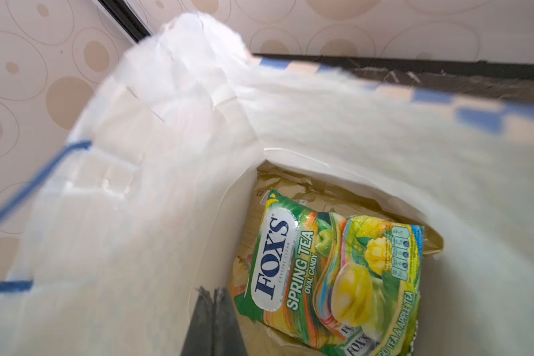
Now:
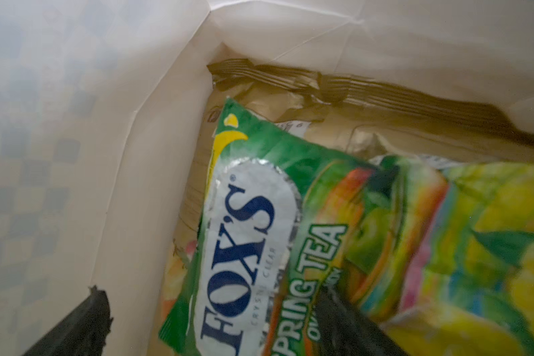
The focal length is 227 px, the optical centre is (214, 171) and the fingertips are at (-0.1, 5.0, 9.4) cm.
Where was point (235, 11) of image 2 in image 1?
[275, 152]
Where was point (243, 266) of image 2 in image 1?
[276, 252]
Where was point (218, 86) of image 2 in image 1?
[261, 177]
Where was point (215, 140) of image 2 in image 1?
[268, 205]
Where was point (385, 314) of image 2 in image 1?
[337, 271]
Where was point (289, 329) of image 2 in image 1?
[295, 287]
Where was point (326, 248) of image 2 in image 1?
[307, 242]
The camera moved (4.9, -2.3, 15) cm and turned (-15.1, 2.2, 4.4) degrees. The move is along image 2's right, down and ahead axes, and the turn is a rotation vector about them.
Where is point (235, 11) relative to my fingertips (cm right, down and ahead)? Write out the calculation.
Match in image 1: (275, 152)
Lens distortion: small, but non-square pixels can throw off triangulation
Estimated depth ≈ 11.8 cm
Right of the camera ≈ 1.1 cm
Down from the camera ≈ -7.8 cm
Offset = (right, down, depth) − fingertips = (1.1, -7.8, 11.8) − (-0.1, 5.0, 9.4) = (1.2, -12.8, 2.4) cm
Between the fingers? no
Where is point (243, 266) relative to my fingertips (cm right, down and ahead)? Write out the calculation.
Match in image 1: (276, 252)
Lens distortion: small
Corrected for the turn = (276, 252) rotated by (15.1, -2.2, -4.4) degrees = (267, 184)
Parallax in y = 184 − 266 = -82 px
Pixels from centre = 184 − 171 = 13 px
Depth = (focal length × move down − pixels from centre × move ahead) / parallax = (227 × (-2.3) − 13 × 15) / (-82) = (-522.1 − 195) / (-82) = -717.1 / (-82) = 8.7 cm
Right of the camera ≈ 1.1 cm
Down from the camera ≈ 3.4 cm
Offset = (right, down, depth) − fingertips = (1.1, 3.4, 8.7) − (-0.1, 5.0, 9.4) = (1.2, -1.6, -0.7) cm
Between the fingers? maybe
